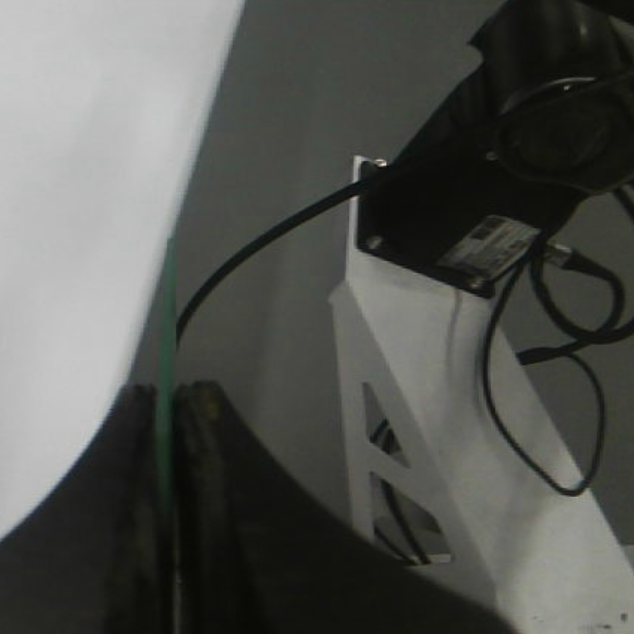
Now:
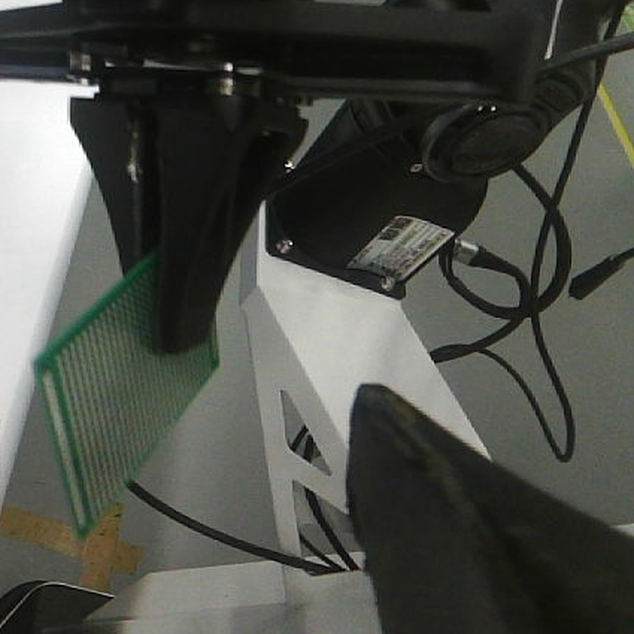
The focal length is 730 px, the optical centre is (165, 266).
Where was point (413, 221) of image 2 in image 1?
[506, 221]
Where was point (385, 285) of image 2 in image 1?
[474, 284]
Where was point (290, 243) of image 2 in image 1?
[380, 240]
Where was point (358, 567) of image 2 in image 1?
[435, 561]
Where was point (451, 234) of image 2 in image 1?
[542, 234]
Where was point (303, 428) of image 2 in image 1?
[384, 421]
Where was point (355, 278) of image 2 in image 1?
[444, 276]
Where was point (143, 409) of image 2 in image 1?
moved
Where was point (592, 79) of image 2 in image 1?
moved
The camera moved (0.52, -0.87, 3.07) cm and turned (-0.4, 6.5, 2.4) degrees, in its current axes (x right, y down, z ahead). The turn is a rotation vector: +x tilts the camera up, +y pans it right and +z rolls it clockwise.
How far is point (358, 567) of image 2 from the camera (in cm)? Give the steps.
In image 1: (435, 561)
Lens distortion: small
With the camera's turn undone = (435, 561) rotated by (0.4, -6.5, -2.4) degrees = (355, 535)
Disparity in y = 535 - 567 = -32 px
Pixels from centre = 535 - 266 = 269 px
Depth = (focal length * move down - pixels from centre * move ahead) / disparity = (730 * (-0.87) - 269 * 3.07) / (-32) = (-635.1 - 825.83) / (-32) = -1460.93 / (-32) = 45.7 cm
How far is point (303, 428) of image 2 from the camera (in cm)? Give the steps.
In image 1: (384, 421)
Lens distortion: small
With the camera's turn undone = (384, 421) rotated by (0.4, -6.5, -2.4) degrees = (302, 404)
Disparity in y = 404 - 428 = -24 px
Pixels from centre = 404 - 266 = 138 px
Depth = (focal length * move down - pixels from centre * move ahead) / disparity = (730 * (-0.87) - 138 * 3.07) / (-24) = (-635.1 - 423.66) / (-24) = -1058.76 / (-24) = 44.1 cm
